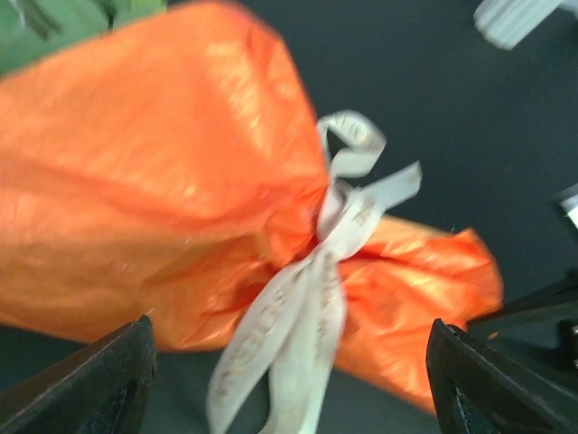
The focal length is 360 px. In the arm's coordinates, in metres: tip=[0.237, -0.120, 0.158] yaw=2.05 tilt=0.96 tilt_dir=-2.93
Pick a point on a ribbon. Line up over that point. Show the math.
Ribbon: at (292, 343)
Where the gripper would land: (210, 371)
Offset right in the image: about 0.036 m
Offset up in the image: about 0.014 m
Image right, in the arm's axes = (cos(yaw), sin(yaw)) = (cos(2.05), sin(2.05)) = (-0.461, 0.887)
Image up, in the arm's axes = (-sin(yaw), cos(yaw)) = (-0.887, -0.461)
Move = offset right * image right + offset up * image up = 0.036 * (-0.461, 0.887) + 0.014 * (-0.887, -0.461) = (-0.029, 0.025) m
New position = tip + move = (0.237, -0.120) + (-0.029, 0.025) = (0.208, -0.095) m
Distance to move = sqrt((-0.029)^2 + 0.025^2) = 0.038 m
Lined up before the move (within 0.02 m)? 0.038 >= 0.02, so no
